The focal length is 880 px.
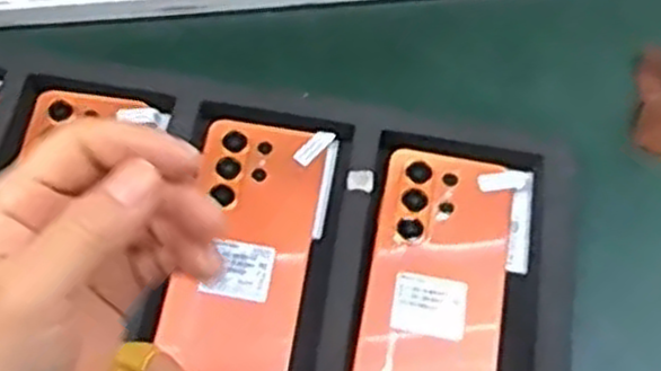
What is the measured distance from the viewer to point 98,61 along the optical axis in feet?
1.896

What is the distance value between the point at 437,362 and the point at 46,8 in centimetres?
35.7

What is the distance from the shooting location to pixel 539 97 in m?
0.612

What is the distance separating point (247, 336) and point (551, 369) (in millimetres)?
171

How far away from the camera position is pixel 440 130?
1.880 ft

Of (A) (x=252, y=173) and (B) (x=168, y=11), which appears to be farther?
(B) (x=168, y=11)

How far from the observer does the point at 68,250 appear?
275 mm

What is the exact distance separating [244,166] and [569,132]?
0.220 meters

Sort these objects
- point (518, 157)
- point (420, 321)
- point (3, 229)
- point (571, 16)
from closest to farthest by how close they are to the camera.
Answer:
point (3, 229) < point (420, 321) < point (518, 157) < point (571, 16)

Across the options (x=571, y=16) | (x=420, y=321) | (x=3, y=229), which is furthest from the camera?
(x=571, y=16)

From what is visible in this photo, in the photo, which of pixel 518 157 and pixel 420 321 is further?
pixel 518 157

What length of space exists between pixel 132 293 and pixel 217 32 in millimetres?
311

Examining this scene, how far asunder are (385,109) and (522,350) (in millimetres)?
172

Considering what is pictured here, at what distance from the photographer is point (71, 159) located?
29.8 cm

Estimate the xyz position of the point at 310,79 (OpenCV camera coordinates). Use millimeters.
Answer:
(-14, -71, 594)

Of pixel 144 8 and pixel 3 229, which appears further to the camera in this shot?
pixel 144 8

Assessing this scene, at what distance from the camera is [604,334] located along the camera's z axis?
540 millimetres

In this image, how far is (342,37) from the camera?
2.036ft

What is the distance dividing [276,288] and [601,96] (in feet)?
0.865

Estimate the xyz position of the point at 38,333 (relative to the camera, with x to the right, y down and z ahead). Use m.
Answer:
(-0.094, 0.048, 0.275)

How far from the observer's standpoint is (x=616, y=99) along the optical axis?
0.616 metres

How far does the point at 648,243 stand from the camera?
22.77 inches

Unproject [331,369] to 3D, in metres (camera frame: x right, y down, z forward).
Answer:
(0.000, 0.102, 0.488)
